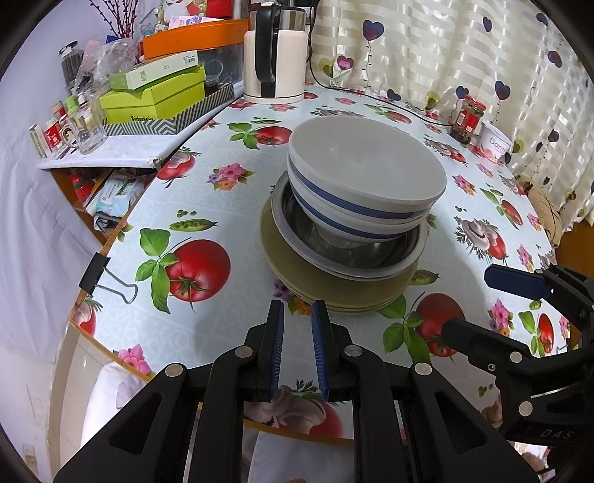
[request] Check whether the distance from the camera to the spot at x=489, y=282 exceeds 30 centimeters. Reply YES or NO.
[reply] NO
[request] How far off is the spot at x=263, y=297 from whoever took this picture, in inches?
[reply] Close to 7 inches.
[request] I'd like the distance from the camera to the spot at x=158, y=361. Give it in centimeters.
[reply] Looks like 15 centimeters.
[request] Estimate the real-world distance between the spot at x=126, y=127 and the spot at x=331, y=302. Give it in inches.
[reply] That's roughly 21 inches.
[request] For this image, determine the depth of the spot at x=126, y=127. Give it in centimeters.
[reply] 34 centimeters, roughly.
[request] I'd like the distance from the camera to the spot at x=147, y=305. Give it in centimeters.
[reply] Somewhere near 18 centimeters.
